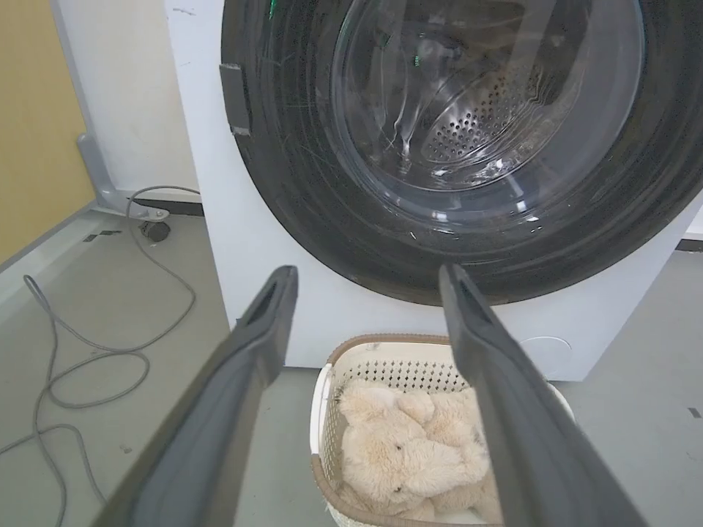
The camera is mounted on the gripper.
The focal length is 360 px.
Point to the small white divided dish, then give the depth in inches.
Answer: There isn't a small white divided dish in this view.
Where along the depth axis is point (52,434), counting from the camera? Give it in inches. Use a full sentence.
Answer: Measured from the camera, point (52,434) is 22.0 in away.
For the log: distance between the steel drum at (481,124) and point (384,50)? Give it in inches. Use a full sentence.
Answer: The direct distance between the steel drum at (481,124) and point (384,50) works out to 5.9 in.
